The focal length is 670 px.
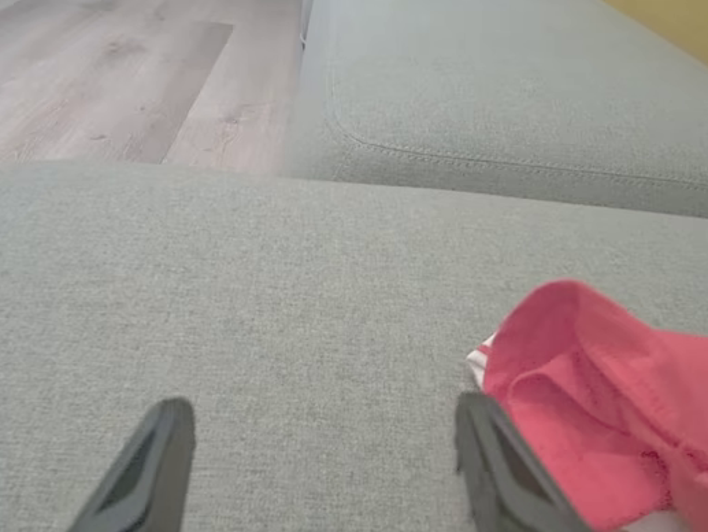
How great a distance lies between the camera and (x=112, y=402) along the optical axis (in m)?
0.235

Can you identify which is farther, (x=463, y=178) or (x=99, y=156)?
(x=99, y=156)

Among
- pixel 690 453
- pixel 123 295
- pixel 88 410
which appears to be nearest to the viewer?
pixel 690 453

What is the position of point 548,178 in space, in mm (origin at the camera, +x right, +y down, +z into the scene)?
(172, -75, 618)

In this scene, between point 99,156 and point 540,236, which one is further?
point 99,156

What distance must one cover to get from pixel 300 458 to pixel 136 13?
2389 millimetres

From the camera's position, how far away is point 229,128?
152.2 cm

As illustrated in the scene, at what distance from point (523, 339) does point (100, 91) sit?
1.619 meters

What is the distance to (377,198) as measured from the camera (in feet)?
1.408

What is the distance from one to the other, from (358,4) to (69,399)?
90.9cm

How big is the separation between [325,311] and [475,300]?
7.2cm

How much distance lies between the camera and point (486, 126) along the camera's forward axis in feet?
2.090

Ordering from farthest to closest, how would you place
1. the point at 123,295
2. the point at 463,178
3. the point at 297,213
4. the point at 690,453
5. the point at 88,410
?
the point at 463,178 → the point at 297,213 → the point at 123,295 → the point at 88,410 → the point at 690,453

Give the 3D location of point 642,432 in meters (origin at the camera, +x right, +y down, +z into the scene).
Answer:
(0.079, 0.046, 0.182)

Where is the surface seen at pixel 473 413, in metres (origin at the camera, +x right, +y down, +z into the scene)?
(0.018, 0.022, 0.098)

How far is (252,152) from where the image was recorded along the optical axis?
140.9 cm

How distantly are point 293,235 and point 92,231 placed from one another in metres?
0.105

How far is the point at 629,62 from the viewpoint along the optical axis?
33.46 inches

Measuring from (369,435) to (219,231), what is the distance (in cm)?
16.8

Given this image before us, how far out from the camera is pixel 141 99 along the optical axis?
161.1cm

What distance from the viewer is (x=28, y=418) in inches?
8.85

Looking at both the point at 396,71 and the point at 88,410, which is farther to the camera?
the point at 396,71

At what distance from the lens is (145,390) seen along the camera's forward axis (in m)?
0.243
